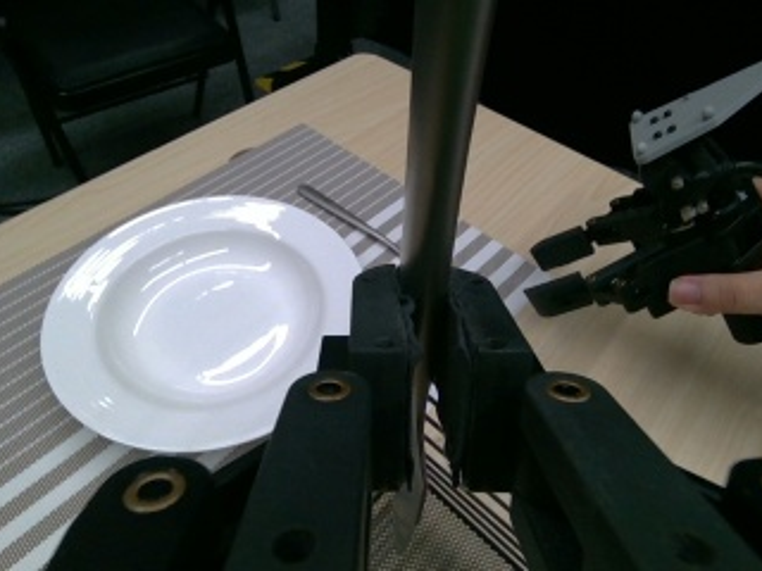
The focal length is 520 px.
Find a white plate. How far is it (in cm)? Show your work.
Position in the image: (203, 298)
Opposite edges: (104, 433), (282, 204)
Span in pixels = sqrt((282 - 104)**2 + (433 - 204)**2) = 290 px
Real span ~ 20.6 cm
Depth = focal length * real span / span in pixels = 520 * 20.6 / 290 = 36.9 cm
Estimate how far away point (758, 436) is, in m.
0.34
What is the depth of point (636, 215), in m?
0.34
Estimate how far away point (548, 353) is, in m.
0.38
